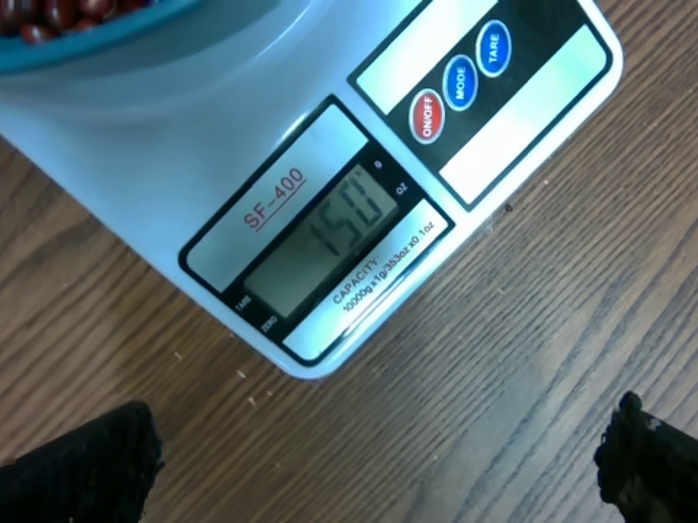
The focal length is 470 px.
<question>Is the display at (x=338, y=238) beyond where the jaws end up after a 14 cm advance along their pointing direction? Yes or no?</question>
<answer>No</answer>
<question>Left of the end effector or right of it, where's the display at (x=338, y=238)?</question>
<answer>Left</answer>
